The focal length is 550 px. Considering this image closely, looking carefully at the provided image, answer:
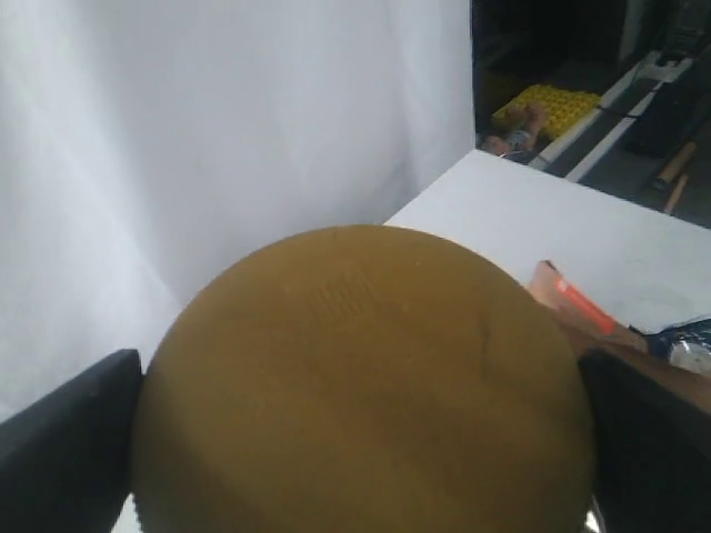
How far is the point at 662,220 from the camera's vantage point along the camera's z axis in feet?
2.499

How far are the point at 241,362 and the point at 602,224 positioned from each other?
2.560ft

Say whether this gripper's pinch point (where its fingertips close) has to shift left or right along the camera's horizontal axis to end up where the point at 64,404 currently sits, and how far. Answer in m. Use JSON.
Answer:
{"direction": "left", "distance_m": 0.049}

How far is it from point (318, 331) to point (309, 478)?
23 mm

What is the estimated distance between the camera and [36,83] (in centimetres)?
47.2

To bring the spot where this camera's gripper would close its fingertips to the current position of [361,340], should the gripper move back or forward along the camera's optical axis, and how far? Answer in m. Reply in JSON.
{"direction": "back", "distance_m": 0.030}

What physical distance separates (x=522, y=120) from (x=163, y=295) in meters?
1.735

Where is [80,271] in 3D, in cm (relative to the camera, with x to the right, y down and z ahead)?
(-28.8, 3.1, 58.1)

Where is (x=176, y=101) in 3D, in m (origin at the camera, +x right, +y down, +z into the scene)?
(-0.183, -0.144, 0.564)

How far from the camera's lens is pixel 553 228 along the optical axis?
78.5cm

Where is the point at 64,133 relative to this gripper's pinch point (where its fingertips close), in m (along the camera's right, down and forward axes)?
(-0.267, -0.131, 0.387)

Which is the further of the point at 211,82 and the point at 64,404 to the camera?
the point at 211,82

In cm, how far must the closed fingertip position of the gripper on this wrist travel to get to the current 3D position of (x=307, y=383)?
3.7

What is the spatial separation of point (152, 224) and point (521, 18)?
7.171 ft

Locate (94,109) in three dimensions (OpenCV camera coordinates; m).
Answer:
(-0.241, -0.123, 0.514)

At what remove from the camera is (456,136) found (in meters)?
0.931

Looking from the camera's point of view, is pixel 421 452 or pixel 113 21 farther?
pixel 113 21

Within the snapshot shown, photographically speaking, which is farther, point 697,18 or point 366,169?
point 697,18

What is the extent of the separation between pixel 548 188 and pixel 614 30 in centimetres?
192.7

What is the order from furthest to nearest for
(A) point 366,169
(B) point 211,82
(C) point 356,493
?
(A) point 366,169
(B) point 211,82
(C) point 356,493

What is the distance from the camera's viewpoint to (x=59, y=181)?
52.3 cm

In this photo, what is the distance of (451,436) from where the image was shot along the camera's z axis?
81mm

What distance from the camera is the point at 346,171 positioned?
79.7cm

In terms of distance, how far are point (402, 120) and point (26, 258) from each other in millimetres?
527

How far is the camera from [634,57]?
2.471 m

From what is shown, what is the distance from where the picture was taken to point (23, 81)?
0.465m

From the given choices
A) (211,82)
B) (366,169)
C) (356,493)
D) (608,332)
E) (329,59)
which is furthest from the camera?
(366,169)
